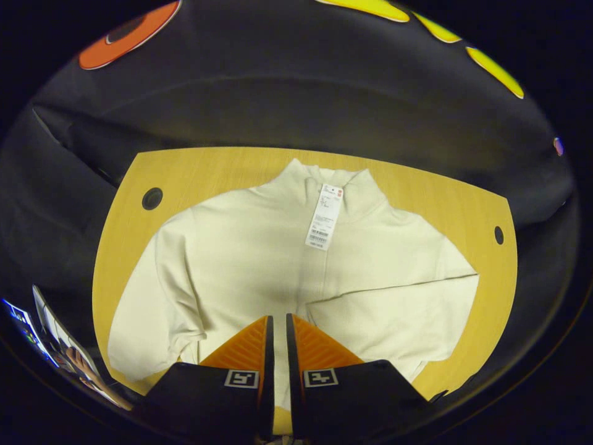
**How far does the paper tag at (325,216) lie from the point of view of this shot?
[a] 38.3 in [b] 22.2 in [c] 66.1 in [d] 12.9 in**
d

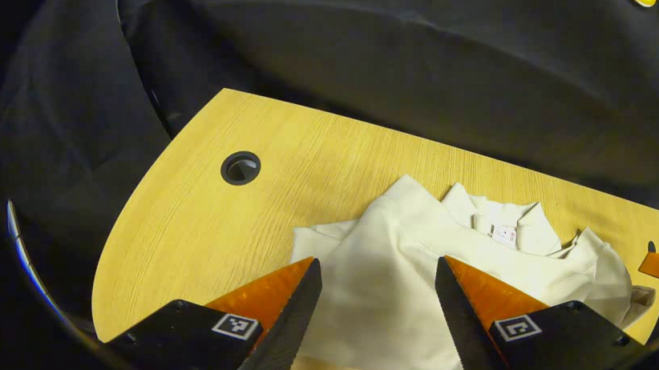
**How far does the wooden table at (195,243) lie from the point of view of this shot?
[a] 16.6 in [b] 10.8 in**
b

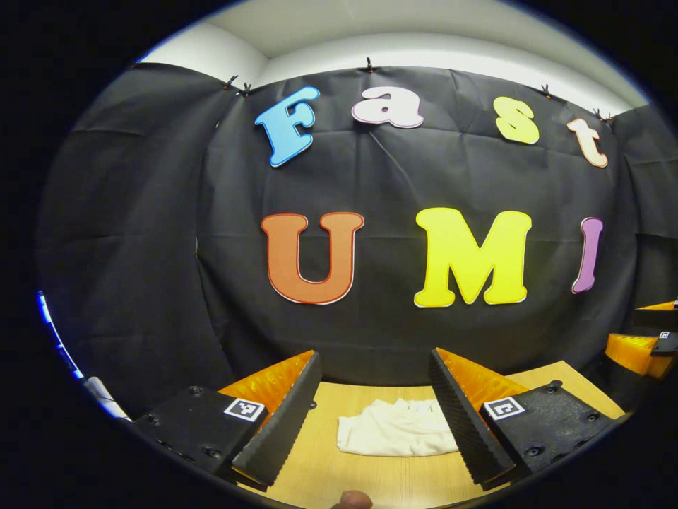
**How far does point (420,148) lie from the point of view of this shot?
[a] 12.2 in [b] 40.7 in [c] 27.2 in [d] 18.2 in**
d

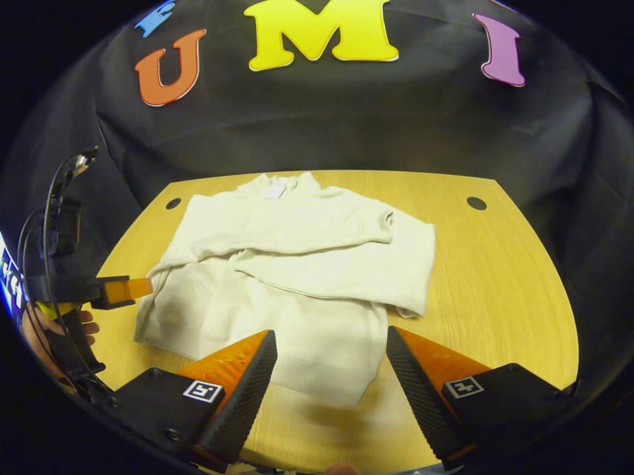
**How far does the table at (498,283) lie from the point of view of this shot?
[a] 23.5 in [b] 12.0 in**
b

